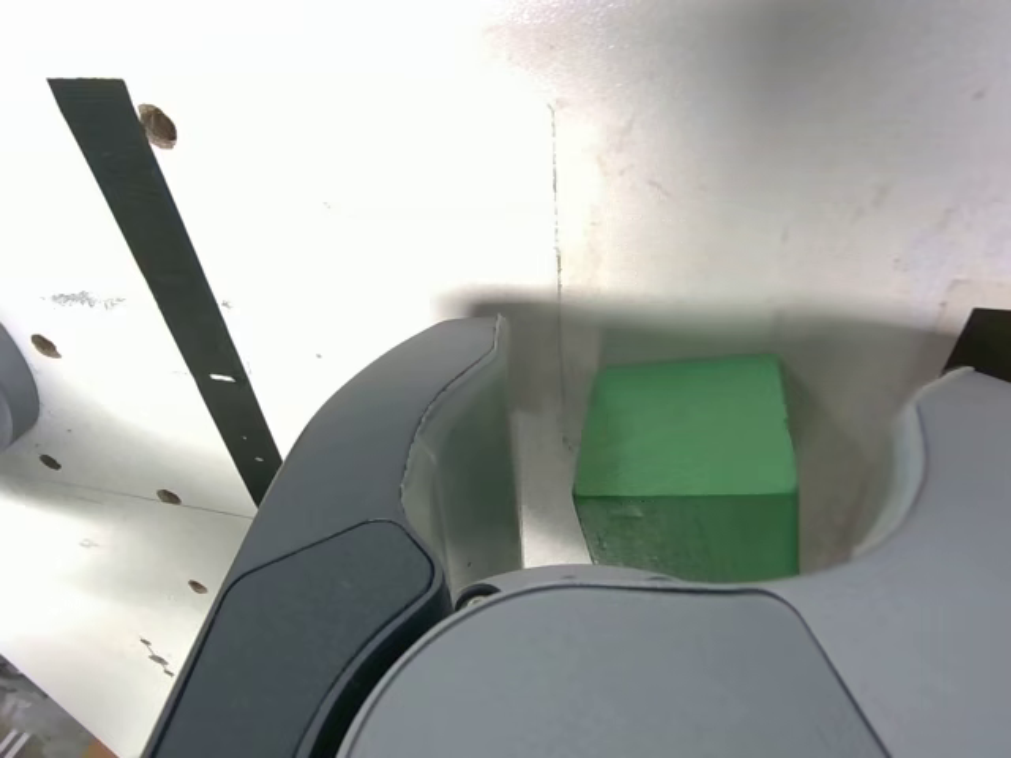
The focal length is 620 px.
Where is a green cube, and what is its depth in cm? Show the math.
Position in the image: (686, 477)
Opposite edges: (577, 480), (793, 465)
Size in pixels = √((793 − 577)² + (480 − 465)²) = 217 px
Actual size ≈ 3.8 cm
Distance = focal length × actual size ÷ size in pixels = 620 × 3.8 ÷ 217 = 10.9 cm
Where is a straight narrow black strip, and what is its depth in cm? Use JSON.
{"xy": [97, 106], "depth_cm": 13.4}
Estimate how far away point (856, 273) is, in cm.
11.7
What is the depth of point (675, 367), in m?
0.14
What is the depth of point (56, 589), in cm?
32.3
